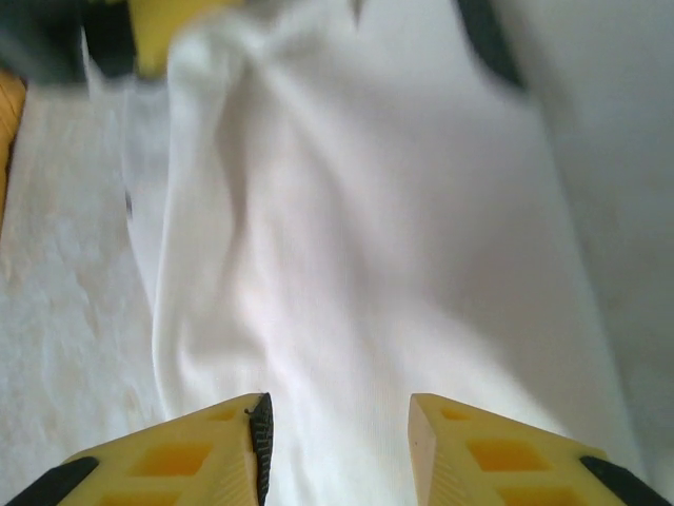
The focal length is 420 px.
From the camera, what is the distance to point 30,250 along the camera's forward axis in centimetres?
32.4

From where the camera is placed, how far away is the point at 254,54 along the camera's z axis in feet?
0.570

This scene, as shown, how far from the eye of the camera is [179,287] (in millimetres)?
202

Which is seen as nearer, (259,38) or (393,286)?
(393,286)

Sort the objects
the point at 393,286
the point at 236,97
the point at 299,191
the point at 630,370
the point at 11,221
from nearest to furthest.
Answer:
the point at 630,370 < the point at 393,286 < the point at 299,191 < the point at 236,97 < the point at 11,221

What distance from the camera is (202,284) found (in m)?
0.191

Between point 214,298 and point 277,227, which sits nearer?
point 277,227

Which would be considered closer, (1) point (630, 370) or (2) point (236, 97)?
(1) point (630, 370)

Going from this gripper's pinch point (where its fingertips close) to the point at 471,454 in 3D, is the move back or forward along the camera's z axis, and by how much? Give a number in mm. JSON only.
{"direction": "back", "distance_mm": 26}

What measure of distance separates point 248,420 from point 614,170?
0.327 feet

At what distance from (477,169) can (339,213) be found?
0.162 feet

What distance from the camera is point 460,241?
120 millimetres

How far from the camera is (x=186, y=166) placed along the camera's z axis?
20.1 cm

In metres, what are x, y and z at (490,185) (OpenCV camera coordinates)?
(0.043, -0.020, 0.115)

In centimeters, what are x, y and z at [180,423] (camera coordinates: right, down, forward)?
(-2.9, 3.0, 7.6)

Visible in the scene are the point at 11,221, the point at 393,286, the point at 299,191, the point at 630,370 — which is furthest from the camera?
the point at 11,221

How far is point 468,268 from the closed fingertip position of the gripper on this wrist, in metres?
0.055

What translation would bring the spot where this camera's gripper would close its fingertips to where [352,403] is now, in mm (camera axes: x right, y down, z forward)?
(5, 14, 48)

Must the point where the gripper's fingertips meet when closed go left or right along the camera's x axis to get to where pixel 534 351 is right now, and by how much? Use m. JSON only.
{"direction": "right", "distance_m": 0.051}

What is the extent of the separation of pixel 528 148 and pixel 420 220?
1.41 inches

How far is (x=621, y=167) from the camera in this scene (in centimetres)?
9.7

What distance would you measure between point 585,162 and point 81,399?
301mm

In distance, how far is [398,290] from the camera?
13.2 centimetres

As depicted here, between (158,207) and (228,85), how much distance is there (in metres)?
0.074

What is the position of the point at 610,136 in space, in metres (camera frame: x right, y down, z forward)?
(0.066, -0.029, 0.099)

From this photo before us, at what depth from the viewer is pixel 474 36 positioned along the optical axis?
11.9 cm

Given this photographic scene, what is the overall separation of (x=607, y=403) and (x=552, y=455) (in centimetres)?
4.7
